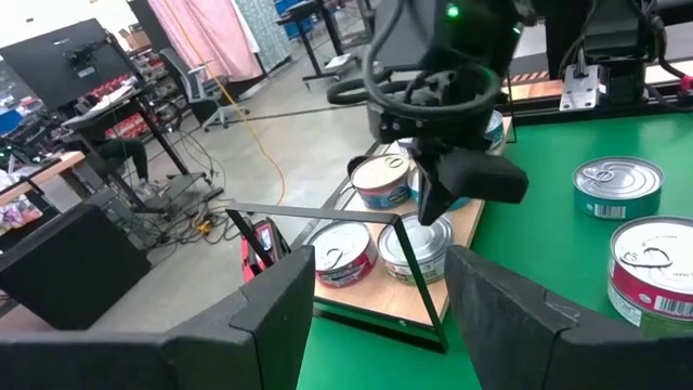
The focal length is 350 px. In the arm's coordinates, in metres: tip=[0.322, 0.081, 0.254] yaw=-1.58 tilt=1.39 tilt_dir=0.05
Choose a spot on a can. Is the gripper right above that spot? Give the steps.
Can: at (617, 182)
Spot straight below the gripper: below the image
Error right in the image ≈ 0.244 m
Error up in the image ≈ 0.269 m
Image right, in the arm's axes = (cos(yaw), sin(yaw)) = (cos(-1.58), sin(-1.58)) = (-0.009, -1.000)
Image up, in the arm's axes = (-sin(yaw), cos(yaw)) = (1.000, -0.009)
Move = error right × image right + error up × image up = 0.244 × (-0.009, -1.000) + 0.269 × (1.000, -0.009) = (0.267, -0.246) m
Goal = tip + move = (0.322, 0.081) + (0.267, -0.246) = (0.589, -0.165) m
Length of the move = √(0.267² + (-0.246)²) = 0.363 m
Lined up (within 0.02 m)? 0.363 ≥ 0.02, so no
